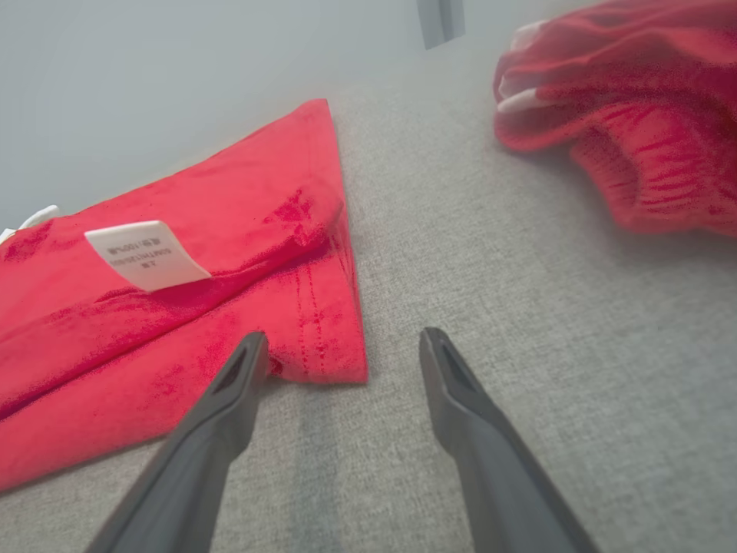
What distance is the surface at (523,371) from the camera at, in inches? 4.3
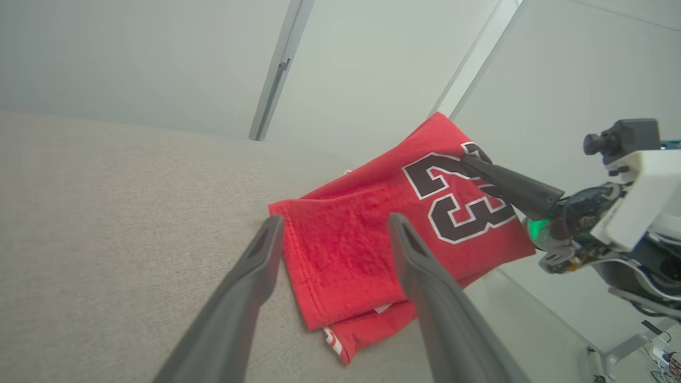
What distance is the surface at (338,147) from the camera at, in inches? 43.1
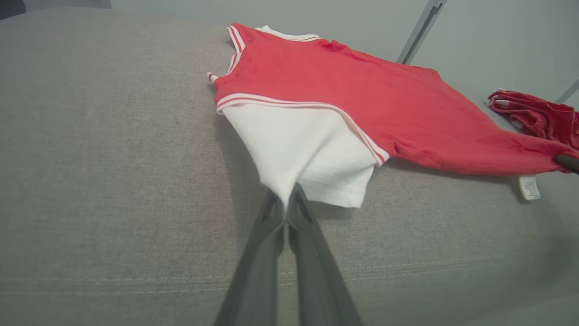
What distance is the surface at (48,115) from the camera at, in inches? 6.4
